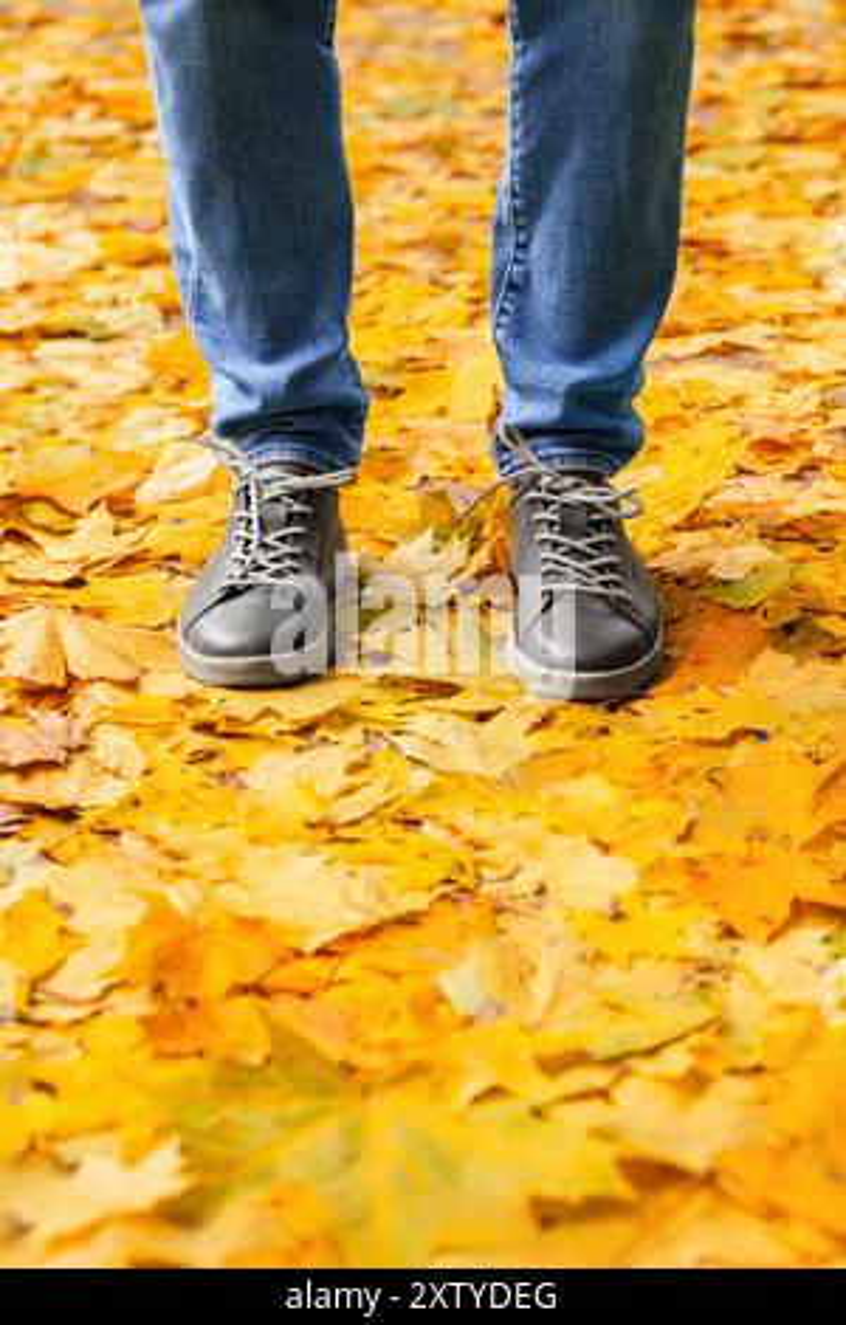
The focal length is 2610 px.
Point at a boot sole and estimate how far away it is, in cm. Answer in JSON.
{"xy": [269, 663], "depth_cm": 180.3}
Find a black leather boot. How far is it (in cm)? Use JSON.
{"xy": [579, 587], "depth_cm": 180.8}
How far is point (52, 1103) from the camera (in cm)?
144.4
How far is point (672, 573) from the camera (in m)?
1.954
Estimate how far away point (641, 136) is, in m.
1.723
